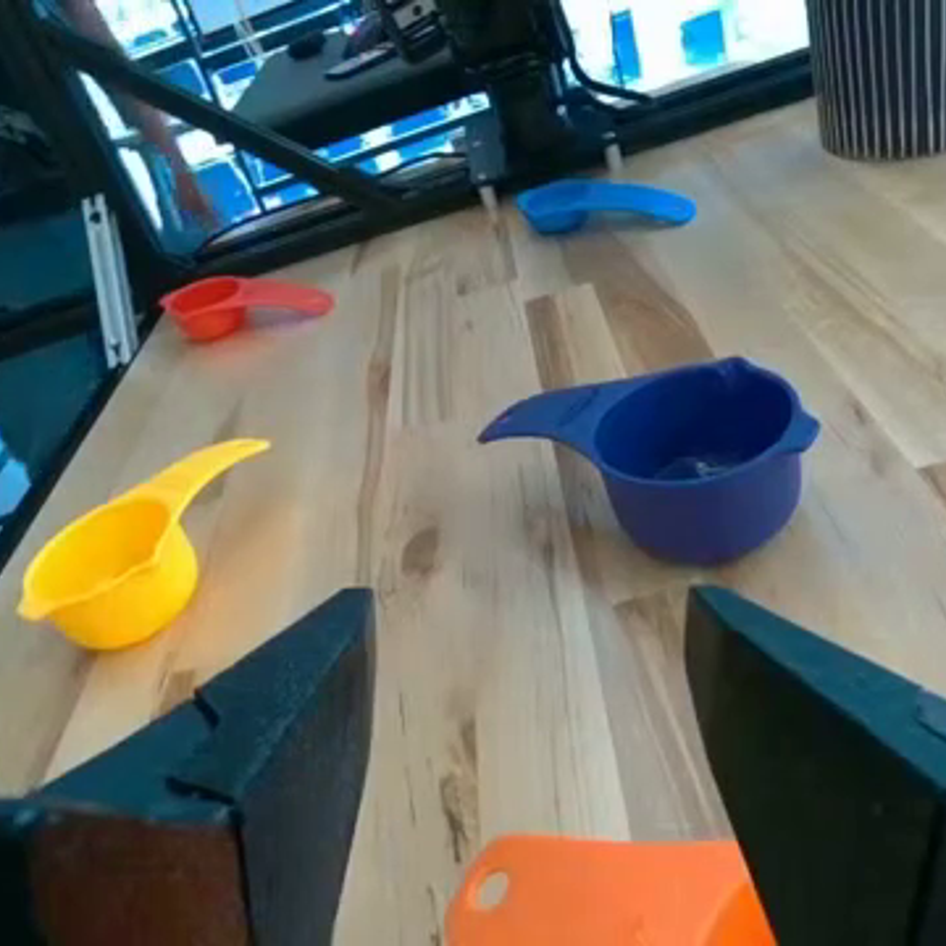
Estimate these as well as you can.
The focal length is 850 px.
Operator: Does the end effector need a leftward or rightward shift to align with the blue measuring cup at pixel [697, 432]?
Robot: right
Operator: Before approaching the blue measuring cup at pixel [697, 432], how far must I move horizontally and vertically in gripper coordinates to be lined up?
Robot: right by 0.085 m / down by 0.049 m
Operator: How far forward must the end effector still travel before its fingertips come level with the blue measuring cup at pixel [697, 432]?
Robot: 0.233 m
